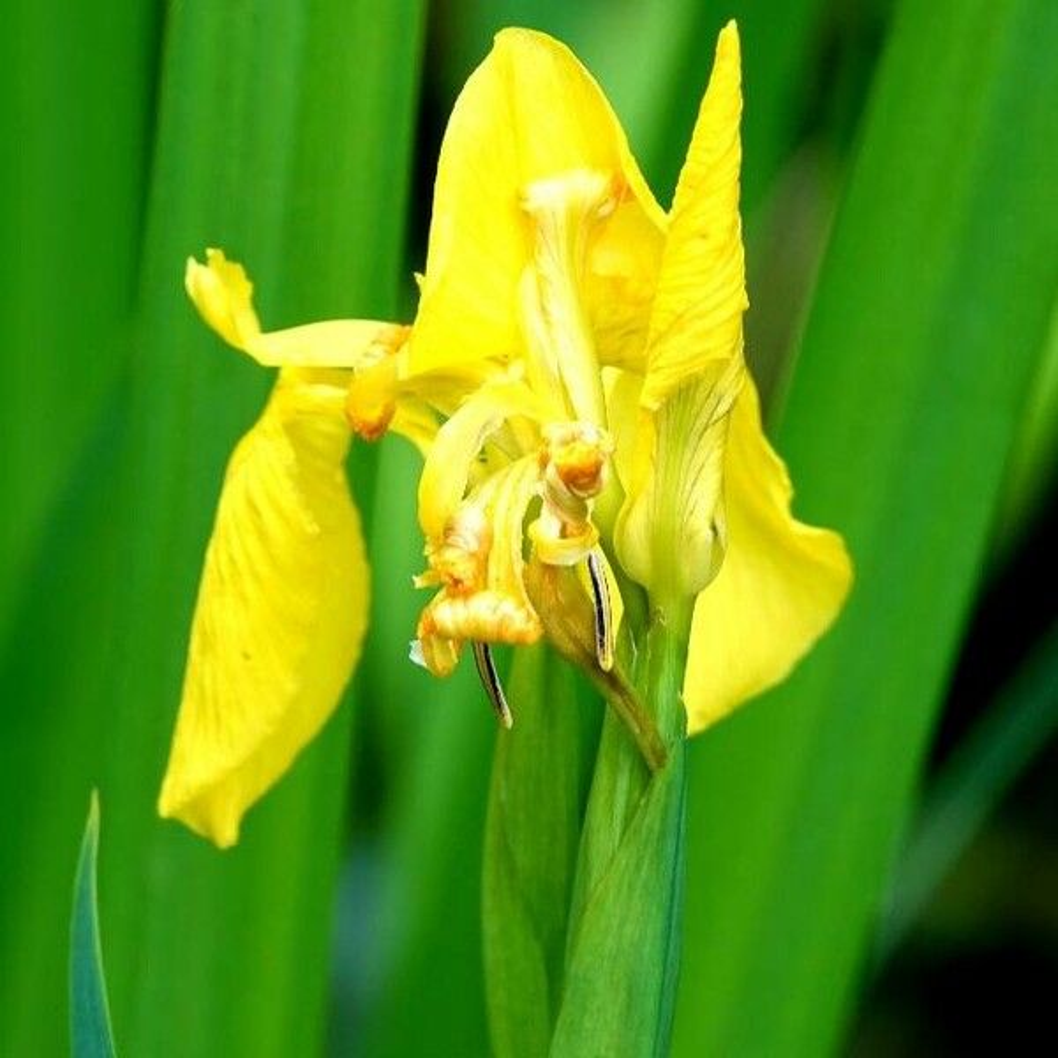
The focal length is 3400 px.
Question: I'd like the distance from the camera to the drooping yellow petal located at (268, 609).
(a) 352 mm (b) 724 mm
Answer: (a) 352 mm

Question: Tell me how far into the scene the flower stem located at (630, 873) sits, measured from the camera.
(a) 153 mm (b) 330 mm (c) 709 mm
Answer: (b) 330 mm

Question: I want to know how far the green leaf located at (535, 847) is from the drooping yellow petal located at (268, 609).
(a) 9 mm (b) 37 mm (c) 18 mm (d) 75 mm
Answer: (b) 37 mm

